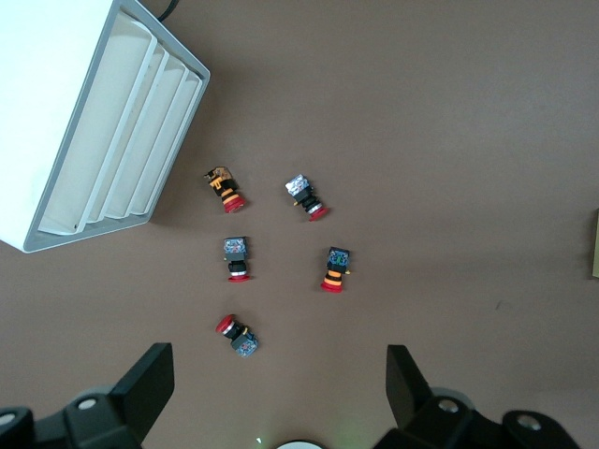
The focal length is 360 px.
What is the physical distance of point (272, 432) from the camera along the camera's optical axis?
0.707m

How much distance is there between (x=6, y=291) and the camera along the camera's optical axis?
2.266ft

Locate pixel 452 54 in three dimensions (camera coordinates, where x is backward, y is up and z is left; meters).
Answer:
(-0.600, 0.290, -0.250)

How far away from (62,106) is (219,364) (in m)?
0.516

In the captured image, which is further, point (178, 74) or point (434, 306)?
point (434, 306)

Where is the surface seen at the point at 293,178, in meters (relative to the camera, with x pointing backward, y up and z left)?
(-0.639, 0.089, 0.016)

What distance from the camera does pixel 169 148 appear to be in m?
0.610

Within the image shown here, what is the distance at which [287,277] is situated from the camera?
26.11 inches

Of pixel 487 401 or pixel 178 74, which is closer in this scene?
pixel 178 74

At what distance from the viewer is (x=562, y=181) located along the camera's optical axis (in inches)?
24.42

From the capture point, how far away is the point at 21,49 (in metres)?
0.347

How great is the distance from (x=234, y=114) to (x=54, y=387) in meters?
0.641

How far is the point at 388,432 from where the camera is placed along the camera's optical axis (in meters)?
0.087

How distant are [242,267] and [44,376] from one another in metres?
0.468

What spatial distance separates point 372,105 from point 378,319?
1.252ft

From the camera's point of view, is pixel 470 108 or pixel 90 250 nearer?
pixel 470 108

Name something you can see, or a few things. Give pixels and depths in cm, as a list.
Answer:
- white slotted rack (56, 123): 35.5 cm
- brown table (449, 140): 61.9 cm

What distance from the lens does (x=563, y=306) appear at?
0.649m
